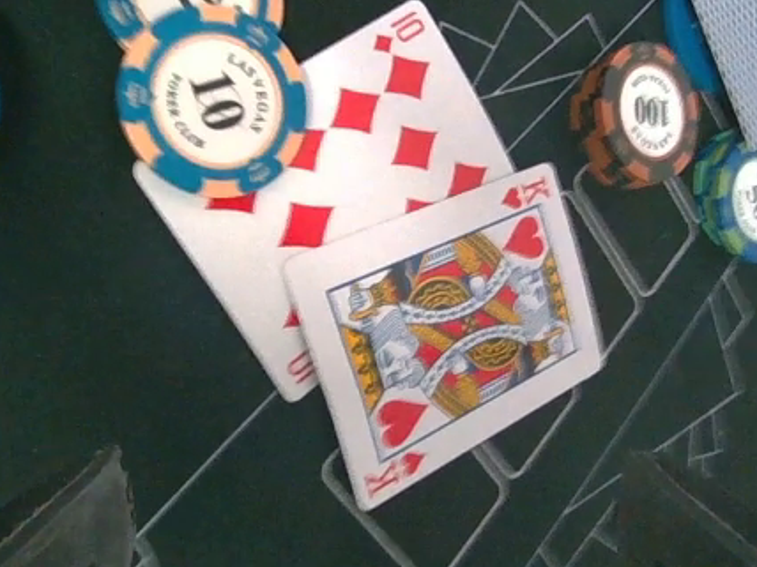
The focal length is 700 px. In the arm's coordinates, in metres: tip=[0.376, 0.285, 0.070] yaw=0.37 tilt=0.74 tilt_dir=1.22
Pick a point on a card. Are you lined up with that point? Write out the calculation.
Card: at (446, 317)
Going straight down, the gripper lands at: (230, 425)
Error right in the image ≈ 0.055 m
Error up in the image ≈ 0.022 m
Image right, in the arm's axes = (cos(yaw), sin(yaw)) = (cos(0.37), sin(0.37)) = (0.932, 0.362)
Image up, in the arm's axes = (-sin(yaw), cos(yaw)) = (-0.362, 0.932)
Move = error right * image right + error up * image up = 0.055 * (0.932, 0.362) + 0.022 * (-0.362, 0.932) = (0.043, 0.040) m
Target = tip + move = (0.376, 0.285) + (0.043, 0.040) = (0.419, 0.325) m
Length of the move = sqrt(0.043^2 + 0.040^2) = 0.059 m
Lined up (within 0.02 m)? 0.059 >= 0.02, so no
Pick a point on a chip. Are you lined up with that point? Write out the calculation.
Chip: at (211, 92)
Going straight down, the gripper lands at: (230, 425)
Error right in the image ≈ -0.007 m
Error up in the image ≈ 0.069 m
Image right, in the arm's axes = (cos(yaw), sin(yaw)) = (cos(0.37), sin(0.37)) = (0.932, 0.362)
Image up, in the arm's axes = (-sin(yaw), cos(yaw)) = (-0.362, 0.932)
Move = error right * image right + error up * image up = -0.007 * (0.932, 0.362) + 0.069 * (-0.362, 0.932) = (-0.032, 0.062) m
Target = tip + move = (0.376, 0.285) + (-0.032, 0.062) = (0.344, 0.347) m
Length of the move = sqrt((-0.032)^2 + 0.062^2) = 0.070 m
Lined up (within 0.02 m)? 0.070 >= 0.02, so no
